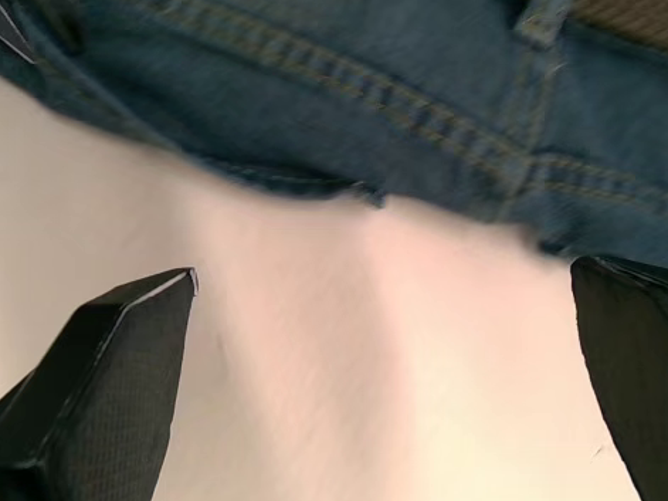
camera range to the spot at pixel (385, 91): 154 millimeters
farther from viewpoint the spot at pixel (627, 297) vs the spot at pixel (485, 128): The spot at pixel (485, 128)
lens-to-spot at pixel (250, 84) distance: 159 millimeters
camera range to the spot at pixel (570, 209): 171 millimeters
